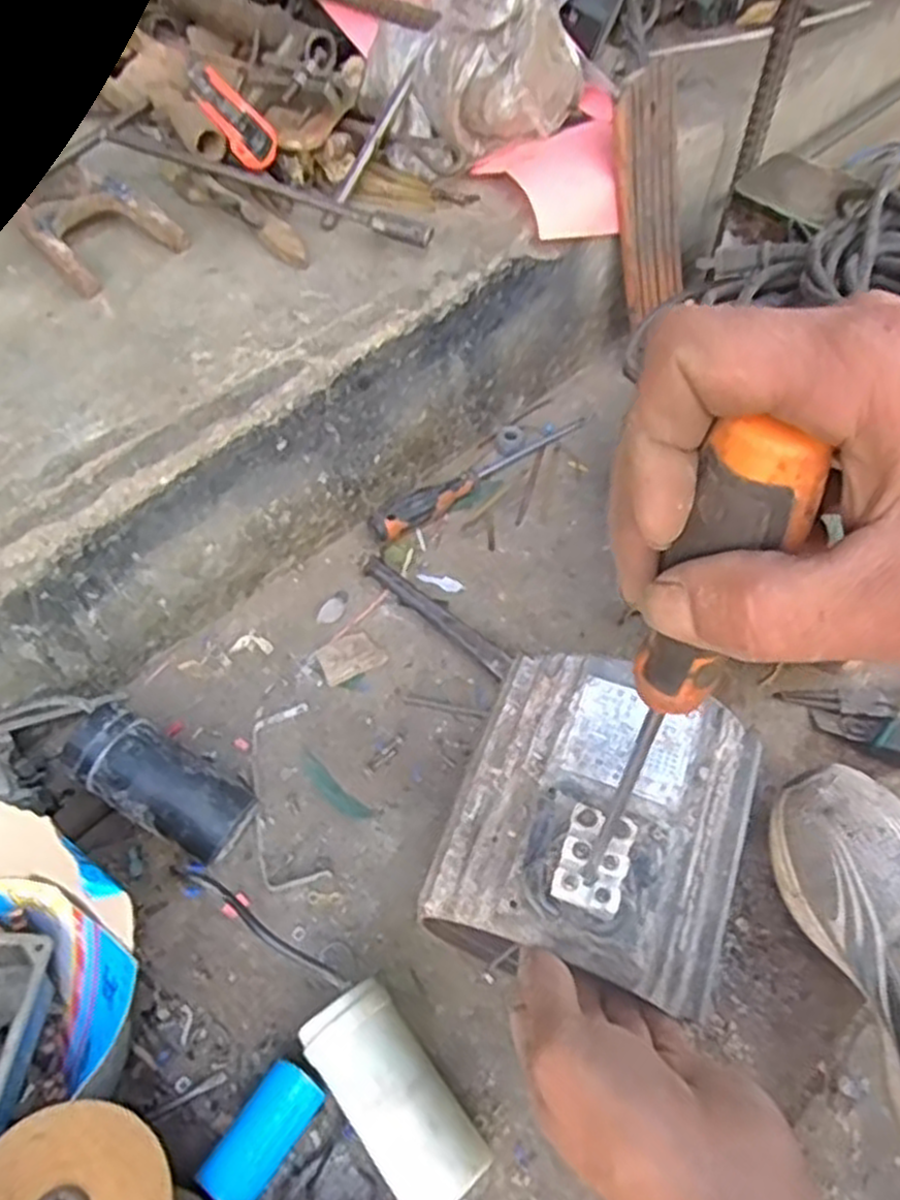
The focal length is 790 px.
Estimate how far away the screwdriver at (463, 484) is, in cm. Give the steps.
Opposite edges: (373, 532), (583, 423)
True size parallel to the image plane ~ 21.8 cm
Size in the image = sqrt((583 - 373)**2 + (532 - 423)**2) = 237 px
Depth = focal length * true size / size in the image = 790 * 21.8 / 237 = 72.7 cm
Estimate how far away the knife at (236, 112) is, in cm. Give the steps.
Opposite edges: (188, 76), (274, 162)
True size parallel to the image plane ~ 10.1 cm
Size in the image = sqrt((274 - 188)**2 + (162 - 76)**2) = 122 px
Depth = focal length * true size / size in the image = 790 * 10.1 / 122 = 65.4 cm
